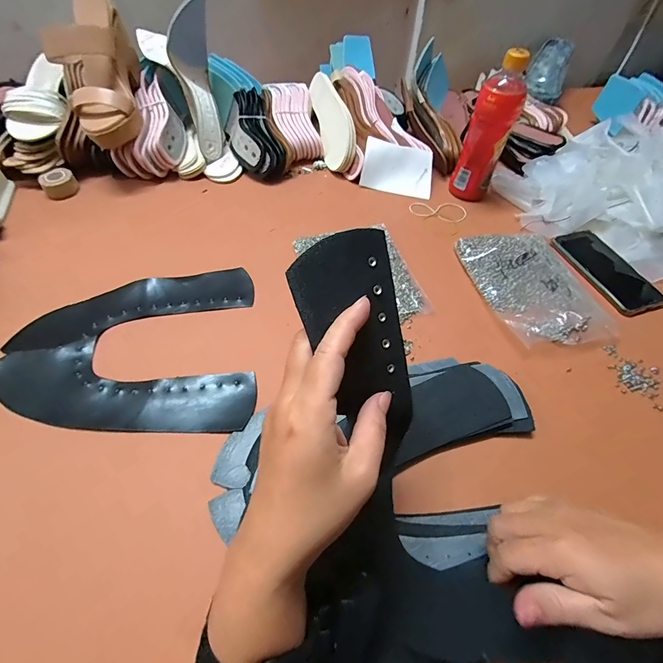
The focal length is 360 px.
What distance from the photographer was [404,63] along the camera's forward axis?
0.873 meters

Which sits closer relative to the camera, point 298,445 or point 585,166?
point 298,445

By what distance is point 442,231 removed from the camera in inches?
22.94

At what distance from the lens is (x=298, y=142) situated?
646 mm

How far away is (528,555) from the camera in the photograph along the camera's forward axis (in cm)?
24.2

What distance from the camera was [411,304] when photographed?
478 mm

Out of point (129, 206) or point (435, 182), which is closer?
point (129, 206)

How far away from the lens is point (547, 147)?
640 mm

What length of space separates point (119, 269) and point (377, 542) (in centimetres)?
47.8

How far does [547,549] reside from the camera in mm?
235

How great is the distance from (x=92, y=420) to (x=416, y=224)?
51.2 cm

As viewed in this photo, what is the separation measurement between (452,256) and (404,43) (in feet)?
2.093

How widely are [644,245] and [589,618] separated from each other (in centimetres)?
54.0

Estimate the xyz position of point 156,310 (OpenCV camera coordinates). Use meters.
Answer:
(-0.218, -0.026, 0.455)

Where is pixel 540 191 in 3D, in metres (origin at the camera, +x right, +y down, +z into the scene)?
(0.354, -0.237, 0.612)

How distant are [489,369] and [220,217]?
45.3 centimetres

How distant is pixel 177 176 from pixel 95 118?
13.3 cm

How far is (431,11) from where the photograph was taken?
74.8 centimetres

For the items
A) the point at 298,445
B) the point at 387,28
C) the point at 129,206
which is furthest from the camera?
the point at 387,28

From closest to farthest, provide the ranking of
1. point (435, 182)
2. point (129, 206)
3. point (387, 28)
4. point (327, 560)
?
point (327, 560), point (129, 206), point (435, 182), point (387, 28)

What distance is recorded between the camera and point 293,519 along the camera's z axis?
0.181m

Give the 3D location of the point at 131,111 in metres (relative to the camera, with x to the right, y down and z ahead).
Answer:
(-0.302, -0.333, 0.550)

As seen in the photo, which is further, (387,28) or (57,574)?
(387,28)
